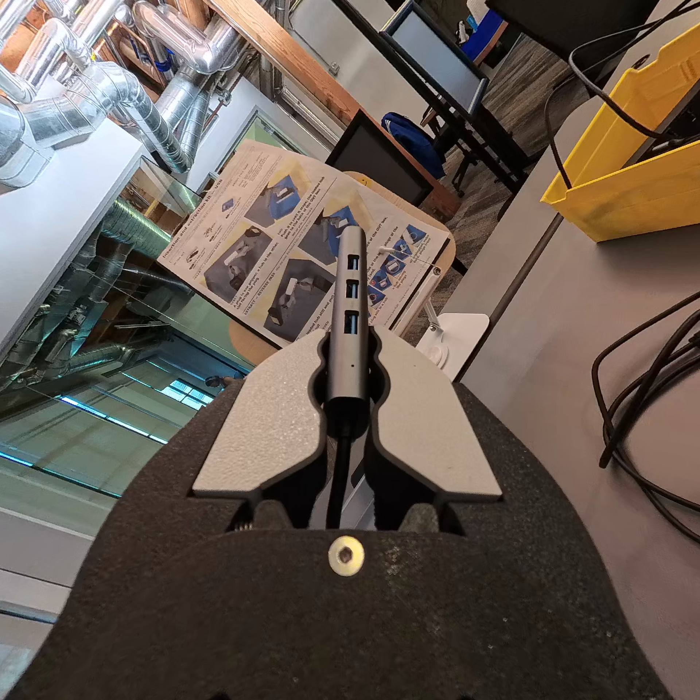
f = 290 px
| Euclidean distance the surface at (42, 569) to the surface at (173, 64) | 178.2 inches. |
| the surface at (530, 374) to the surface at (527, 493) dist | 14.2 inches. |
| dist the surface at (99, 480) to the surface at (419, 20) | 191.2 inches. |
| farthest of the surface at (419, 20) and the surface at (99, 480) | The surface at (99, 480). |
| depth of the surface at (42, 569) | 88.9 inches. |
